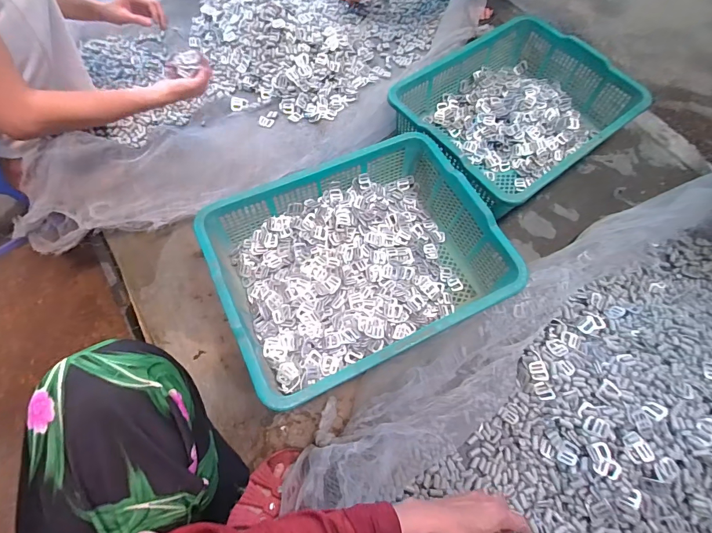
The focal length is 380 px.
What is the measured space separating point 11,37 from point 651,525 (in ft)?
3.996

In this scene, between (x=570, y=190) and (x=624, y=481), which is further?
(x=570, y=190)

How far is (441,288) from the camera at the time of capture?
28.99 inches

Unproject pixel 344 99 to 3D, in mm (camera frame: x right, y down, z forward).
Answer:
(-30, -419, 945)

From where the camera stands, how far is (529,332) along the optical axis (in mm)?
672

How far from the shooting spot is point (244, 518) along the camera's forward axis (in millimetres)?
531

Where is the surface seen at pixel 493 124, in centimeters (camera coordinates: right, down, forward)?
(32.0, -33.2, 87.8)

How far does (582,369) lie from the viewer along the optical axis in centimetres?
62.6

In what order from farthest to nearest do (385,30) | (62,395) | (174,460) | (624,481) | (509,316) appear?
1. (385,30)
2. (509,316)
3. (624,481)
4. (174,460)
5. (62,395)

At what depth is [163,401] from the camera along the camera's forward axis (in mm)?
313

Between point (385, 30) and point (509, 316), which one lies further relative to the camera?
point (385, 30)

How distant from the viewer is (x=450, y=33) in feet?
3.319

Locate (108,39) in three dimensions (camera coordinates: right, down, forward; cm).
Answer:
(-67.4, -61.9, 102.2)

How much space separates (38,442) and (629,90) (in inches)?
44.89

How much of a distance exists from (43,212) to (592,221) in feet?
3.701

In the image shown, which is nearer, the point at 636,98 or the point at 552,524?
the point at 552,524

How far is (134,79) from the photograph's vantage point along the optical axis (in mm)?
937

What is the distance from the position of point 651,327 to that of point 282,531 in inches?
26.96

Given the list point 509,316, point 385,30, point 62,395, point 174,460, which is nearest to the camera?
point 62,395

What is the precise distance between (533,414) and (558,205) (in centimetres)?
46.0

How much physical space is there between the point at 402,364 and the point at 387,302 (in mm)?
112

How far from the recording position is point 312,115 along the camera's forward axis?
3.034ft

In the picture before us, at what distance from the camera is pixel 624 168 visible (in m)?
0.880
